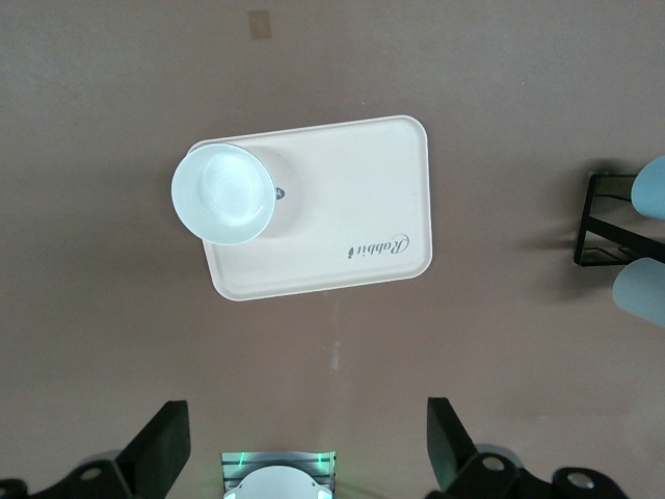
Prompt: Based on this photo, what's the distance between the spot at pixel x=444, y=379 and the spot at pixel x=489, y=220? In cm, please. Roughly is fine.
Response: 26 centimeters.

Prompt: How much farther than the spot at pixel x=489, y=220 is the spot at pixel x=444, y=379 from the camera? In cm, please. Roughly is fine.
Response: 8 centimeters.

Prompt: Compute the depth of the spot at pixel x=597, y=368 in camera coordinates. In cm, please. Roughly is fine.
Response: 65 centimeters.

